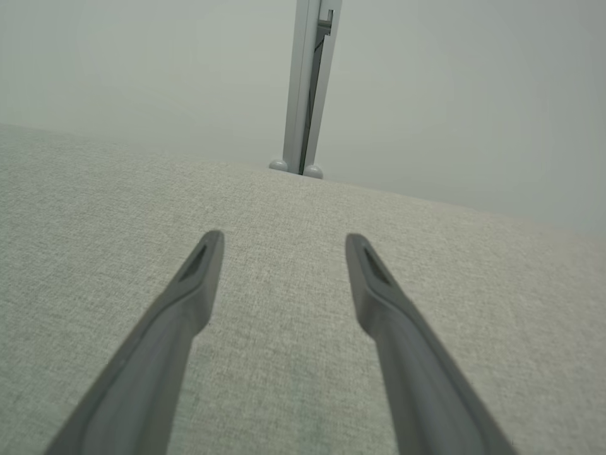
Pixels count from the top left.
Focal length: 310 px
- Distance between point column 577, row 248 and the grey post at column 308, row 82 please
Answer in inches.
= 17.1
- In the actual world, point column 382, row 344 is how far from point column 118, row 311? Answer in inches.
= 5.3
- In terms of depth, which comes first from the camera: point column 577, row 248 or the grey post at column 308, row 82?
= point column 577, row 248
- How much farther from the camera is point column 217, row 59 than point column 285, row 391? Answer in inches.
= 15.4
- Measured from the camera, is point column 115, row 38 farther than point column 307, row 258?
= Yes
